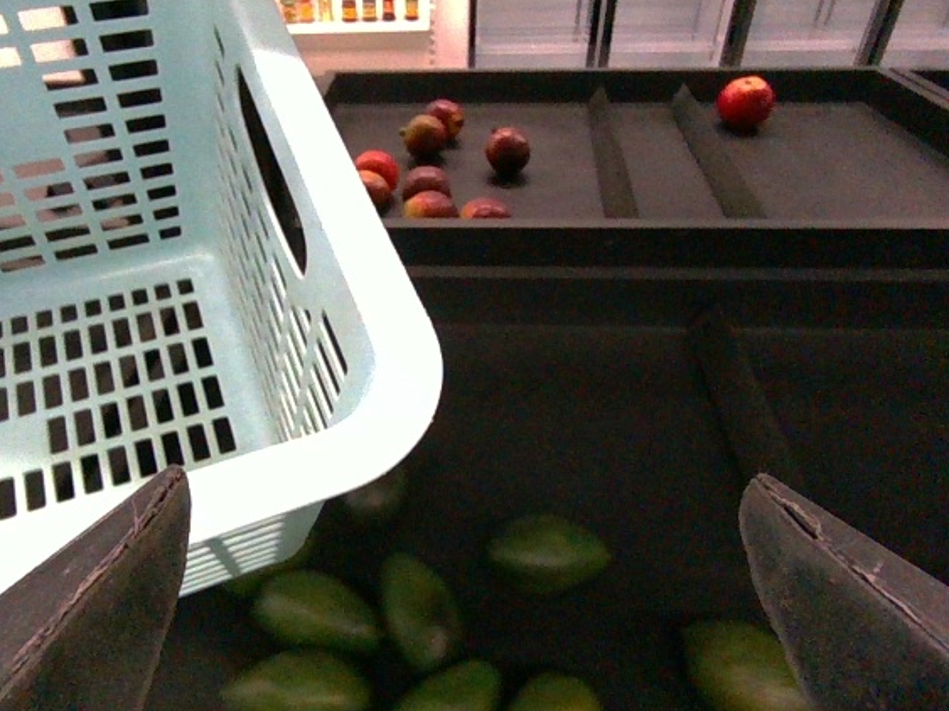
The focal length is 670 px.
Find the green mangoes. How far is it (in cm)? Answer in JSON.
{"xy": [546, 553], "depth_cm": 49.4}
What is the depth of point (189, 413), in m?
0.374
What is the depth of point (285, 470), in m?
0.156
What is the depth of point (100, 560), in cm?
7.7
